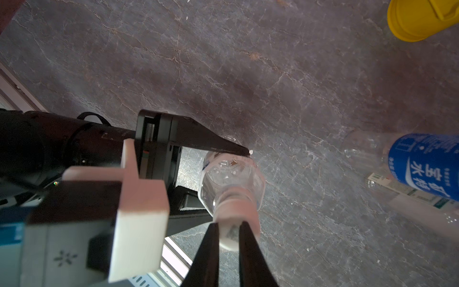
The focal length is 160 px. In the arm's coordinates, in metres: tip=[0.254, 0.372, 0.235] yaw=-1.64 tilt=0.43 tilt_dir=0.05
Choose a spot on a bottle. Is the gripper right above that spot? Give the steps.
Bottle: pixel (223, 202)
Spot straight below the gripper: (227, 232)
Error right in the picture ≈ -0.003 m
Error up in the picture ≈ 0.014 m
Picture right, in the arm's axes = (cos(yaw), sin(yaw)) = (cos(-1.64), sin(-1.64)) = (-0.069, -0.998)
Picture up, in the arm's axes = (-sin(yaw), cos(yaw)) = (0.998, -0.069)
Move = error right × picture right + error up × picture up = -0.003 × (-0.069, -0.998) + 0.014 × (0.998, -0.069) = (0.014, 0.002) m
Goal = tip + move = (0.254, 0.372) + (0.014, 0.002) = (0.268, 0.374) m
Length of the move = √(0.014² + 0.002²) = 0.014 m
Lined up (within 0.02 m)? 0.014 < 0.02, so yes
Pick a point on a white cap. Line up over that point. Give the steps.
White cap: pixel (236, 210)
Spot straight below the gripper: (227, 232)
Error right in the picture ≈ 0.005 m
Error up in the picture ≈ 0.012 m
Picture right, in the arm's axes = (cos(yaw), sin(yaw)) = (cos(-1.64), sin(-1.64)) = (-0.069, -0.998)
Picture up, in the arm's axes = (-sin(yaw), cos(yaw)) = (0.998, -0.069)
Move = error right × picture right + error up × picture up = 0.005 × (-0.069, -0.998) + 0.012 × (0.998, -0.069) = (0.012, -0.006) m
Goal = tip + move = (0.254, 0.372) + (0.012, -0.006) = (0.266, 0.366) m
Length of the move = √(0.012² + (-0.006)²) = 0.013 m
Lined up before the move (within 0.02 m)? 0.013 < 0.02, so yes
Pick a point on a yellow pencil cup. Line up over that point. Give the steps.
Yellow pencil cup: pixel (416, 18)
Spot straight below the gripper: (227, 232)
Error right in the picture ≈ 0.282 m
Error up in the picture ≈ 0.221 m
Picture right, in the arm's axes = (cos(yaw), sin(yaw)) = (cos(-1.64), sin(-1.64)) = (-0.069, -0.998)
Picture up, in the arm's axes = (-sin(yaw), cos(yaw)) = (0.998, -0.069)
Move = error right × picture right + error up × picture up = 0.282 × (-0.069, -0.998) + 0.221 × (0.998, -0.069) = (0.201, -0.297) m
Goal = tip + move = (0.254, 0.372) + (0.201, -0.297) = (0.455, 0.075) m
Length of the move = √(0.201² + (-0.297)²) = 0.359 m
Lined up before the move (within 0.02 m)? 0.359 ≥ 0.02, so no
